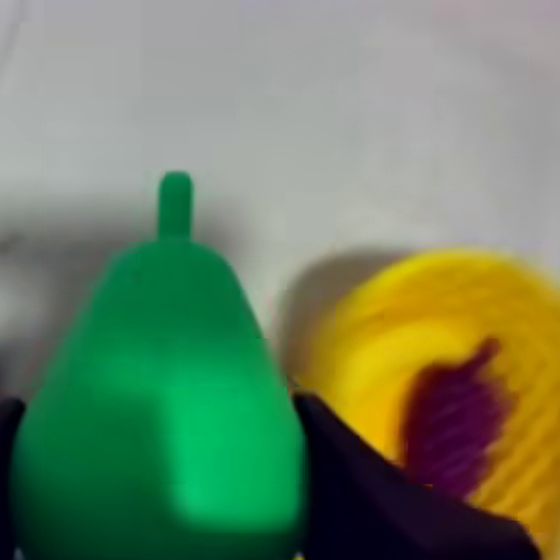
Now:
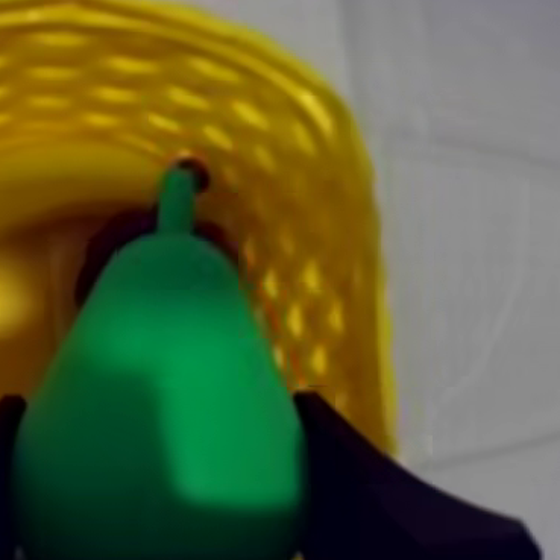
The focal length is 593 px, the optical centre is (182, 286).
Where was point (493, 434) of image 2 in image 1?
out of view
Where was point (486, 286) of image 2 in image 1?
out of view
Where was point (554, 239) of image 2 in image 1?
out of view
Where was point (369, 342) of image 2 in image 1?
out of view
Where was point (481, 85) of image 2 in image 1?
out of view
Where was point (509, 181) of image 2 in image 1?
out of view
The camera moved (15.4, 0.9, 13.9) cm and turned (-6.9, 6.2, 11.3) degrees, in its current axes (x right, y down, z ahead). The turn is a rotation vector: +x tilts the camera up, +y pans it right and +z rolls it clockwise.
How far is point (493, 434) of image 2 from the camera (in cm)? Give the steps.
In image 1: out of view, so can't triangulate
Estimated depth ≈ 28.9 cm
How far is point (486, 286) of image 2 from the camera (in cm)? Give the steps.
In image 1: out of view, so can't triangulate
Estimated depth ≈ 29.4 cm
